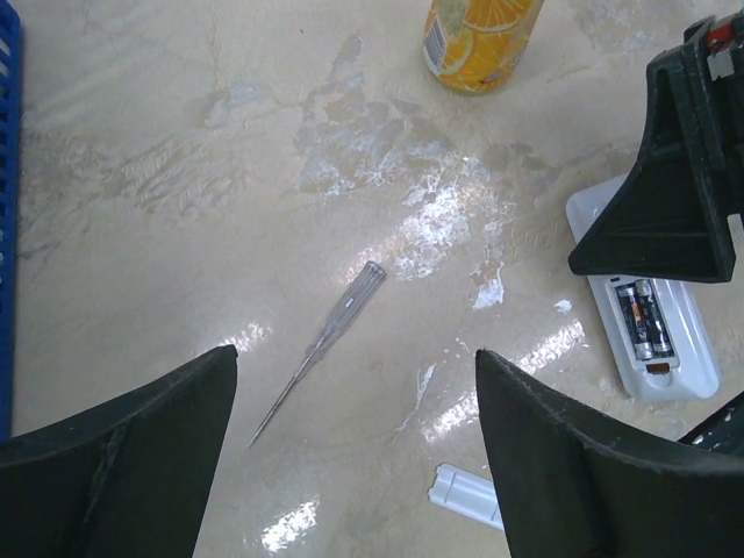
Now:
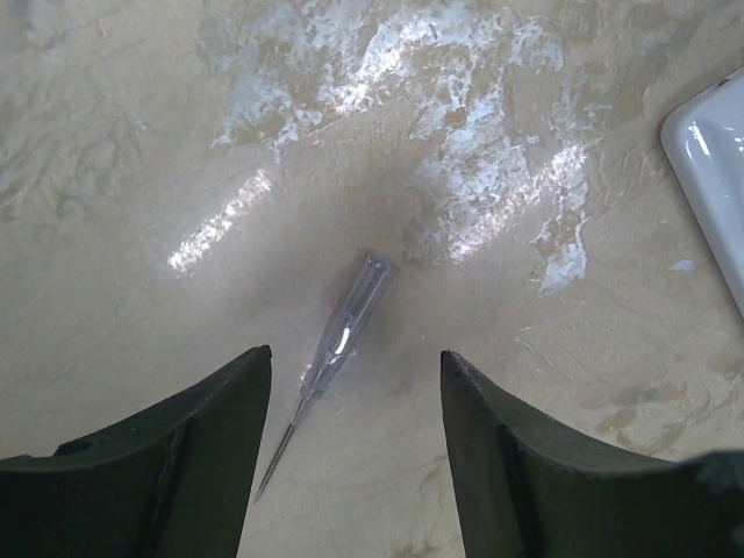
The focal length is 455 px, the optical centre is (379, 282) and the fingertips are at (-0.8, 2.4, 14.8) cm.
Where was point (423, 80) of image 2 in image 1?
[414, 175]
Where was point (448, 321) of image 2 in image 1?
[413, 320]
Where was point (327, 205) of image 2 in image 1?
[348, 233]
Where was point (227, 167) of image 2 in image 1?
[293, 203]
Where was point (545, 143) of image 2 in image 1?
[479, 218]
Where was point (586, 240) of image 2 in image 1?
[503, 278]
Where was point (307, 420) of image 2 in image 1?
[303, 381]
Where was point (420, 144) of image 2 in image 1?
[408, 208]
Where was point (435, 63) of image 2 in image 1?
[421, 167]
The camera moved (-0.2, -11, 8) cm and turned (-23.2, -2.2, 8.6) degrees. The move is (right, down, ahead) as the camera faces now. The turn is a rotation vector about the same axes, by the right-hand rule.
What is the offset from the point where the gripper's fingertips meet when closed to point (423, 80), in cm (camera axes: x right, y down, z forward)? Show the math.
In image 1: (414, 175)
Lens distortion: small
Without the rotation = (414, 175) rotated by (23.2, 2.2, -8.6) degrees = (405, -61)
Parallax in y = -61 - 80 = -141 px
Pixels from centre = -61 - 282 = -343 px
Depth = (focal length * move down - pixels from centre * move ahead) / parallax = (455 * (-11) - (-343) * 8) / (-141) = (-5005 - (-2744)) / (-141) = -2261 / (-141) = 16.0 cm
Right of the camera = (x - centre x) * depth / focal length = (423 - 379) * 16.0 / 455 = 1.5 cm
Down from the camera = (y - centre y) * depth / focal length = (80 - 282) * 16.0 / 455 = -7.1 cm
From the fingertips = (right, down, depth) - fingertips = (1.5, -7.1, 16.0) - (-0.8, 2.4, 14.8) = (2.3, -9.5, 1.2) cm
Between the fingers? no
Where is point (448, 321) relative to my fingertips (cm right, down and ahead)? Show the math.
In image 1: (413, 320)
Lens distortion: small
Without the rotation = (413, 320) rotated by (23.2, 2.2, -8.6) degrees = (424, 123)
Parallax in y = 123 - 321 = -198 px
Pixels from centre = 123 - 282 = -159 px
Depth = (focal length * move down - pixels from centre * move ahead) / parallax = (455 * (-11) - (-159) * 8) / (-198) = (-5005 - (-1272)) / (-198) = -3733 / (-198) = 18.9 cm
Right of the camera = (x - centre x) * depth / focal length = (448 - 379) * 18.9 / 455 = 2.9 cm
Down from the camera = (y - centre y) * depth / focal length = (321 - 282) * 18.9 / 455 = 1.6 cm
From the fingertips = (right, down, depth) - fingertips = (2.9, 1.6, 18.9) - (-0.8, 2.4, 14.8) = (3.7, -0.8, 4.1) cm
Between the fingers? no
